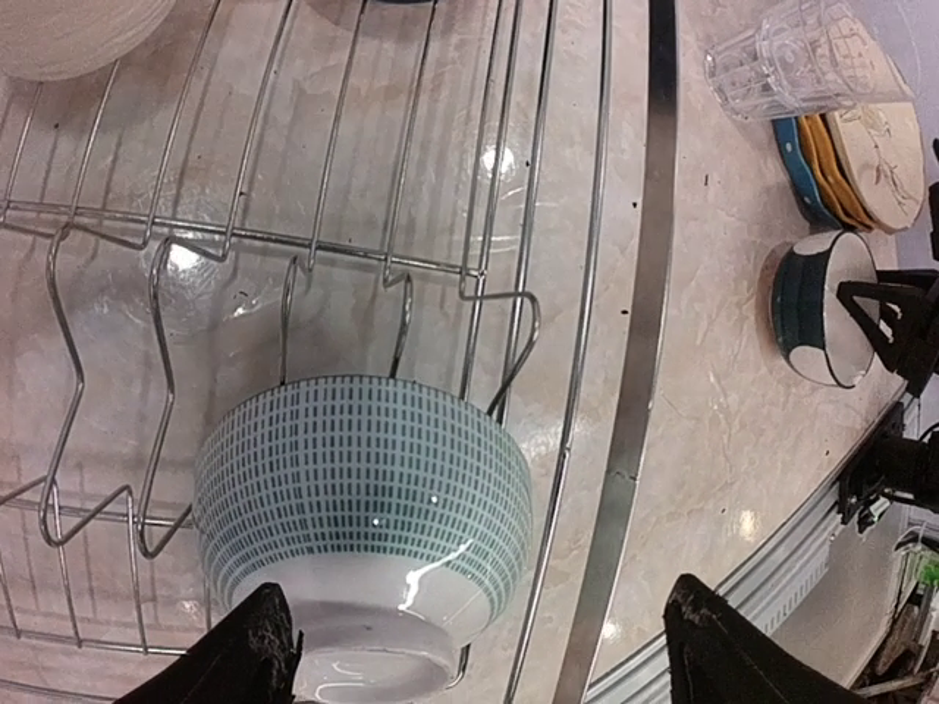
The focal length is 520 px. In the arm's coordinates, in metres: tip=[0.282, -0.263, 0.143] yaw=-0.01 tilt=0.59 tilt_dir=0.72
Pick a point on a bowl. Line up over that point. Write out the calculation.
Bowl: pixel (364, 514)
Spot straight below the gripper: (431, 562)
Error right in the image ≈ -0.013 m
Error up in the image ≈ 0.014 m
Image right, in the arm's axes = (cos(yaw), sin(yaw)) = (cos(-0.01), sin(-0.01)) = (1.000, -0.010)
Image up, in the arm's axes = (-sin(yaw), cos(yaw)) = (0.010, 1.000)
Move = error right * image right + error up * image up = -0.013 * (1.000, -0.010) + 0.014 * (0.010, 1.000) = (-0.013, 0.014) m
Target = tip + move = (0.282, -0.263) + (-0.013, 0.014) = (0.269, -0.249) m
Distance to move = sqrt((-0.013)^2 + 0.014^2) = 0.019 m
Lined up before moving (within 0.02 m)? 0.019 < 0.02, so yes
